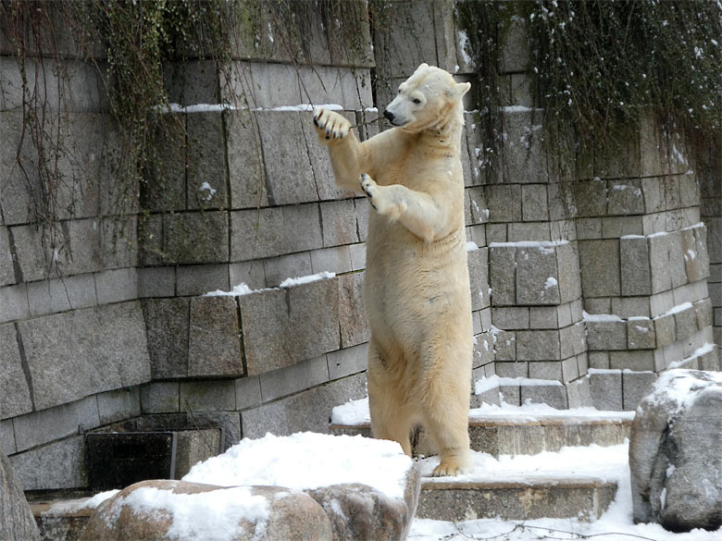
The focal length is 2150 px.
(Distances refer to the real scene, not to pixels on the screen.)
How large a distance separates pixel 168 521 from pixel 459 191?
422cm

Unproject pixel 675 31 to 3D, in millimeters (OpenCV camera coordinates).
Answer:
(2111, -1604, 14445)

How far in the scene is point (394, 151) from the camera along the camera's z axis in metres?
9.53

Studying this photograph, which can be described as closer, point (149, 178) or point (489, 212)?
point (149, 178)

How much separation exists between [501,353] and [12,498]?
8.97 metres

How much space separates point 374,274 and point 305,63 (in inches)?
56.3

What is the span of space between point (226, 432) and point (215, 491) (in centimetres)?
415

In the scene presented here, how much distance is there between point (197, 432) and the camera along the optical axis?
9250 mm

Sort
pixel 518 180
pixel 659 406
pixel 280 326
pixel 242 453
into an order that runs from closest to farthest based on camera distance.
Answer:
pixel 242 453, pixel 659 406, pixel 280 326, pixel 518 180

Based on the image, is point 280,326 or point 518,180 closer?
point 280,326

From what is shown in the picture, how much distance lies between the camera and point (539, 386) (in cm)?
1424

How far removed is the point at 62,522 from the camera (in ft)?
24.9

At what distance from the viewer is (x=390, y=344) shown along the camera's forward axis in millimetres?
9484

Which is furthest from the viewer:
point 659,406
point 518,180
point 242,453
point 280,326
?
point 518,180

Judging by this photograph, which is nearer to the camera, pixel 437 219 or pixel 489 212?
pixel 437 219

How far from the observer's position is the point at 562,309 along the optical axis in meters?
14.3

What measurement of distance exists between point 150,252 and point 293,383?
1.21 metres

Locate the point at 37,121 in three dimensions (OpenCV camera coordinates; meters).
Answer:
(-1.24, -0.57, 8.25)

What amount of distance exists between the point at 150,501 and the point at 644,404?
11.0 feet

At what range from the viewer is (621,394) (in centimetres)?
1491

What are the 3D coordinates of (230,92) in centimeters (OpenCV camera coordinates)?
(-57, -78, 937)

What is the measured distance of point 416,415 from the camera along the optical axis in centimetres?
948

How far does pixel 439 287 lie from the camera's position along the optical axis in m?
9.33
